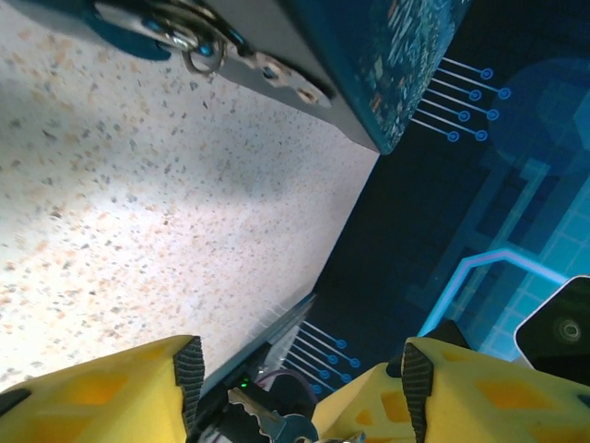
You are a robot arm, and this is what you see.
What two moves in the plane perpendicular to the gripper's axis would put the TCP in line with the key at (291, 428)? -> 0.8 centimeters left and 28.3 centimeters down
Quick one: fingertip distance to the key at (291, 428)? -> 32.6 centimeters
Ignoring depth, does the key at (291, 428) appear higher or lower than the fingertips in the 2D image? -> lower
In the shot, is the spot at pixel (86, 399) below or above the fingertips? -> below
